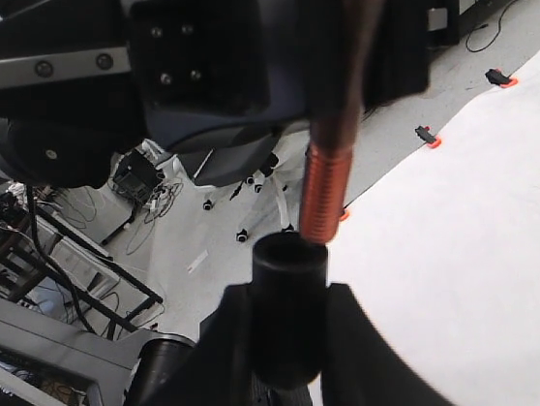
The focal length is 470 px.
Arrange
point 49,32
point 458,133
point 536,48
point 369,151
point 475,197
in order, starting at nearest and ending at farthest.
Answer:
1. point 49,32
2. point 475,197
3. point 458,133
4. point 536,48
5. point 369,151

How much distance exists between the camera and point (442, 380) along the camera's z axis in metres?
0.43

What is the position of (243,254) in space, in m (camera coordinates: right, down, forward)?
(-0.133, 0.257, 2.439)

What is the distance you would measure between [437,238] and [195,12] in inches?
19.78

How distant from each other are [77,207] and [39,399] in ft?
5.67

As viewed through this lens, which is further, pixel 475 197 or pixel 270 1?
pixel 475 197

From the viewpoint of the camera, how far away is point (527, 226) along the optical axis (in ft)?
1.56

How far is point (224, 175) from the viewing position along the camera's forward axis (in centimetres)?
218.7

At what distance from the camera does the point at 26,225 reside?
2.25 meters

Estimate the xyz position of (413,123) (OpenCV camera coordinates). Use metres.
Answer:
(0.661, -0.365, 2.176)

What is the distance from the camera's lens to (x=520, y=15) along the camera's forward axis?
2130 mm

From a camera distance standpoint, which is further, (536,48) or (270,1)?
(536,48)

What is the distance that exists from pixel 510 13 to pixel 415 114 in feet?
2.16

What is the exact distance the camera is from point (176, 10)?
10.1cm

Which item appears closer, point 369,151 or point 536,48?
point 536,48

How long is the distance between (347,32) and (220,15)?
3.0 centimetres

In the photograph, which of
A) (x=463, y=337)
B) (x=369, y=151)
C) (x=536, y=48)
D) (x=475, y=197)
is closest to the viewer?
(x=463, y=337)

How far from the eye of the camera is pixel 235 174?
7.048 feet

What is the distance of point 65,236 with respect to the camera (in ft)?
8.96

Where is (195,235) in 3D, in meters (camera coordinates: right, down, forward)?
(-0.461, 0.203, 3.021)

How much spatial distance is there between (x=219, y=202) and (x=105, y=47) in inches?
117.36

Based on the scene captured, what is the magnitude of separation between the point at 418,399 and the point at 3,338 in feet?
1.47

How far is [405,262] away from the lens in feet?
1.84
